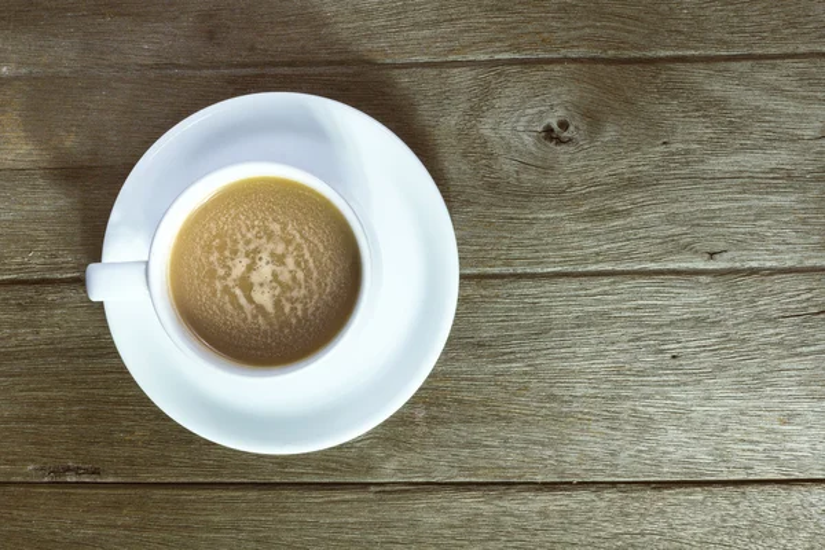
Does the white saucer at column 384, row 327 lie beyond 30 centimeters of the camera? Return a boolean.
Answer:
True
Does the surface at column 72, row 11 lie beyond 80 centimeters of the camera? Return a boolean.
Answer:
False
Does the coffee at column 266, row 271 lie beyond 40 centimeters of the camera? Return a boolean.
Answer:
True
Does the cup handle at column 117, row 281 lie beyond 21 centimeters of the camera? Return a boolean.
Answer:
True
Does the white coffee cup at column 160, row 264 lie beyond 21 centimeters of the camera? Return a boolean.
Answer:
True
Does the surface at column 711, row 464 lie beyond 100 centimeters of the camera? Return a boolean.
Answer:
False
